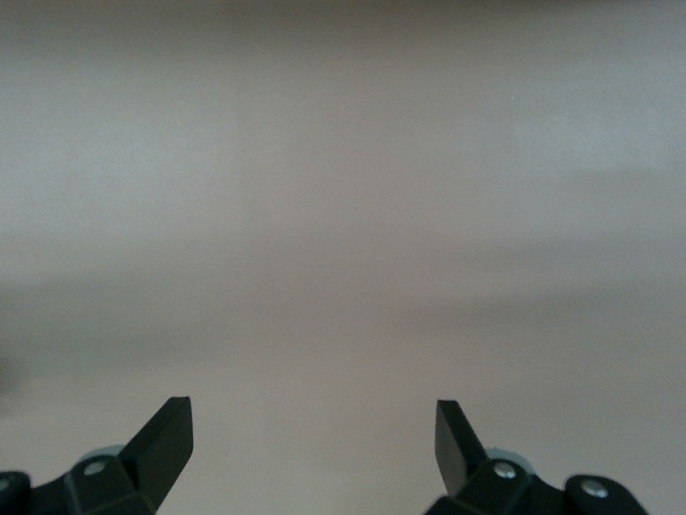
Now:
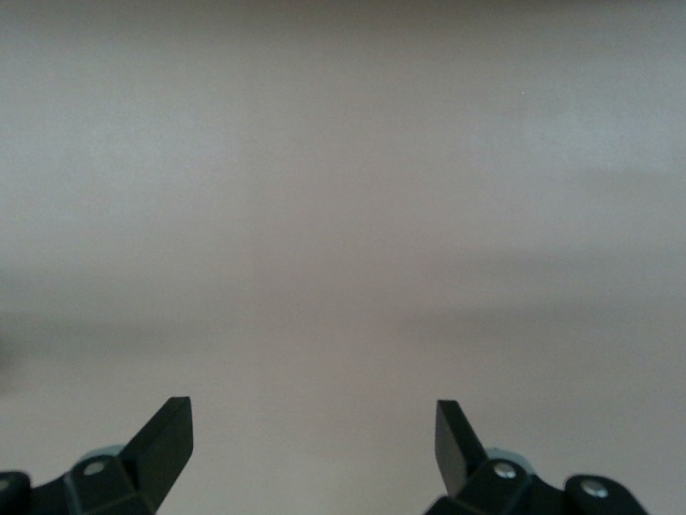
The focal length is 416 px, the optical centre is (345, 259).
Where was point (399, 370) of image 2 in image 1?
[400, 377]
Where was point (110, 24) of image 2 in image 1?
[101, 47]
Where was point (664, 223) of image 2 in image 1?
[659, 222]
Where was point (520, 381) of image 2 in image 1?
[521, 383]
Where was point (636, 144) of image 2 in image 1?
[628, 144]
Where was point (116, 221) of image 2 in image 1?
[114, 241]
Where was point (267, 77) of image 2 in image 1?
[257, 93]
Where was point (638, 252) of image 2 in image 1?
[634, 251]
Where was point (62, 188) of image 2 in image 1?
[60, 210]
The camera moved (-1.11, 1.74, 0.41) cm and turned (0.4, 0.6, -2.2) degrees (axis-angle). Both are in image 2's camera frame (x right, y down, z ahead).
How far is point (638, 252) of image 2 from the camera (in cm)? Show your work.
Match in image 1: (634, 251)
Lens distortion: small
Corrected for the turn = (634, 251) rotated by (-0.4, -0.6, 2.2) degrees = (628, 265)
Shift in y = 265 - 252 = 13 px
Pixels from centre = 265 - 259 = 6 px
Depth = (focal length * move down - pixels from centre * move ahead) / shift = (416 * 1.74 - 6 * 0.41) / 13 = (723.84 - 2.46) / 13 = 721.38 / 13 = 55.5 cm
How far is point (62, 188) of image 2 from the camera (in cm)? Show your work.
Match in image 1: (60, 210)
Lens distortion: small
Corrected for the turn = (60, 210) rotated by (-0.4, -0.6, 2.2) degrees = (56, 202)
Shift in y = 202 - 188 = 14 px
Pixels from centre = 202 - 259 = -57 px
Depth = (focal length * move down - pixels from centre * move ahead) / shift = (416 * 1.74 - (-57) * 0.41) / 14 = (723.84 - (-23.37)) / 14 = 747.21 / 14 = 53.4 cm
